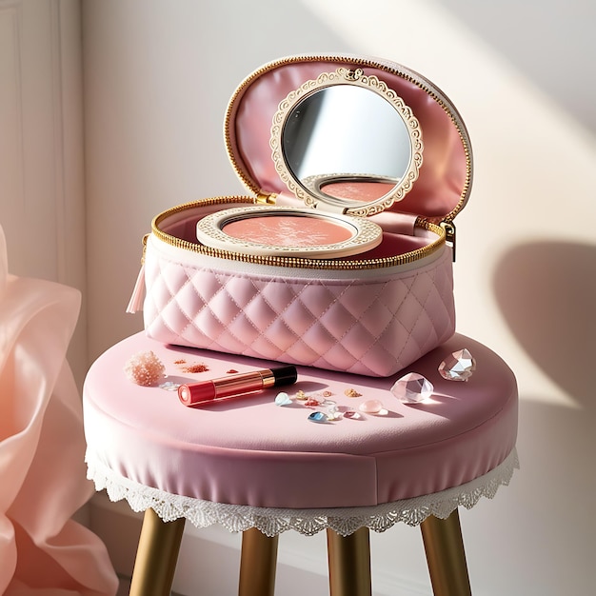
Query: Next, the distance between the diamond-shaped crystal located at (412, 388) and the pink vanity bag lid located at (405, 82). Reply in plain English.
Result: The direct distance between the diamond-shaped crystal located at (412, 388) and the pink vanity bag lid located at (405, 82) works out to 223 millimeters.
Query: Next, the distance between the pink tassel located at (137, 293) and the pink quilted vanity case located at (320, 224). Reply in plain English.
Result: The direct distance between the pink tassel located at (137, 293) and the pink quilted vanity case located at (320, 224) works out to 139 millimeters.
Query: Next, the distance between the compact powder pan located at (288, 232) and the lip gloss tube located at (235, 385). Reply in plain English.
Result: The direct distance between the compact powder pan located at (288, 232) and the lip gloss tube located at (235, 385) works out to 130 millimeters.
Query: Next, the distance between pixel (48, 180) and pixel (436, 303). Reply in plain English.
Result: The direct distance between pixel (48, 180) and pixel (436, 303) works out to 442 millimeters.
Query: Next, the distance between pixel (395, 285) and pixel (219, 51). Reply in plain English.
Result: The direct distance between pixel (395, 285) and pixel (219, 51) works out to 350 millimeters.
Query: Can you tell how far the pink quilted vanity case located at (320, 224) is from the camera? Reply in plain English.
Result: From the lens, the pink quilted vanity case located at (320, 224) is about 965 millimeters away.
